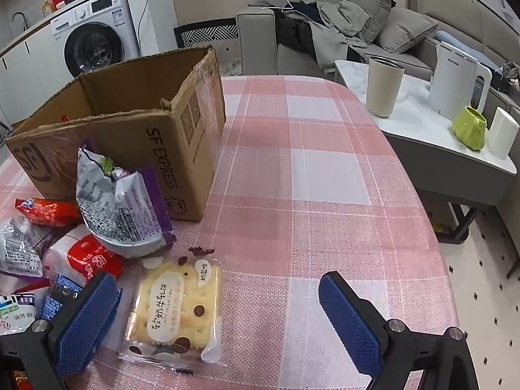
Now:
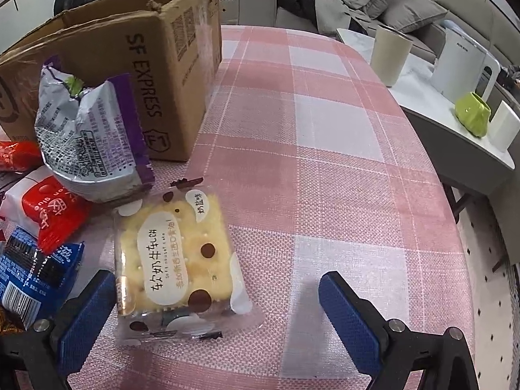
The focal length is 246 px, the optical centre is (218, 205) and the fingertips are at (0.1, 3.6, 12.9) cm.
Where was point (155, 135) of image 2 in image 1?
[174, 202]
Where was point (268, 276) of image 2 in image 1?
[267, 310]
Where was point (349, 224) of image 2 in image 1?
[335, 265]
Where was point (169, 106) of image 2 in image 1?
[184, 182]
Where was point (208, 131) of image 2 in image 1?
[217, 192]
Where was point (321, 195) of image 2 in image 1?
[311, 242]
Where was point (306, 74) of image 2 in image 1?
[302, 125]
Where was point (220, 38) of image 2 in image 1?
[222, 101]
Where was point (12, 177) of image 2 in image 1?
[50, 229]
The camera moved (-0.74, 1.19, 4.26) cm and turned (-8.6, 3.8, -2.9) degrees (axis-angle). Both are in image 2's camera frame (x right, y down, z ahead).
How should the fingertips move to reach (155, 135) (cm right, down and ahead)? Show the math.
Same point in image 1: (174, 202)
Lens distortion: too large to triangulate
Depth by eye ~ 16.2 cm
Right of the camera ~ -4.3 cm
Down from the camera ~ -4.9 cm
From the fingertips = (right, down, depth) - fingertips = (-4.3, -4.9, 16.2) - (0.1, 3.6, 12.9) = (-4.4, -8.5, 3.3) cm
Between the fingers? no
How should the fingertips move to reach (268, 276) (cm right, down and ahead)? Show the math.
Same point in image 1: (267, 310)
Lens distortion: too large to triangulate
Depth by eye ~ 13.5 cm
Right of the camera ~ 2.9 cm
Down from the camera ~ 4.0 cm
From the fingertips = (right, down, depth) - fingertips = (2.9, 4.0, 13.5) - (0.1, 3.6, 12.9) = (2.8, 0.4, 0.6) cm
Between the fingers? maybe
